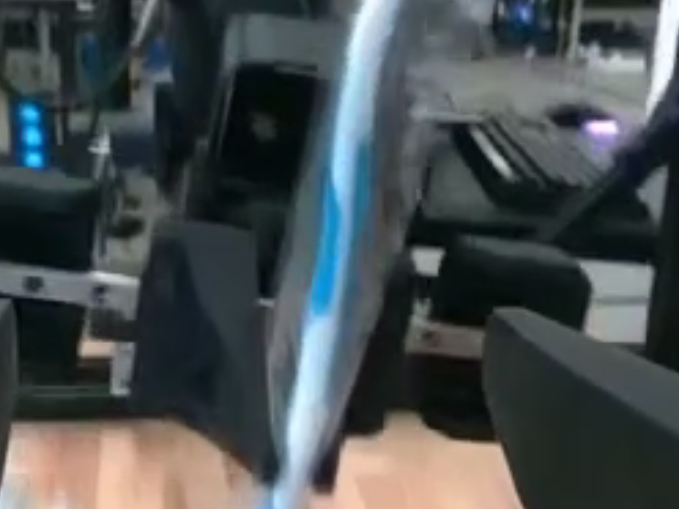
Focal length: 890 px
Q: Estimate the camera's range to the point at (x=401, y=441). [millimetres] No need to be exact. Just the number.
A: 692
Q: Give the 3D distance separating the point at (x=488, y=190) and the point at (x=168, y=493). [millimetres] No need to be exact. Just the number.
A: 587
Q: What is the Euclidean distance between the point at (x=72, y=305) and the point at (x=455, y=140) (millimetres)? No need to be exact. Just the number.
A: 986
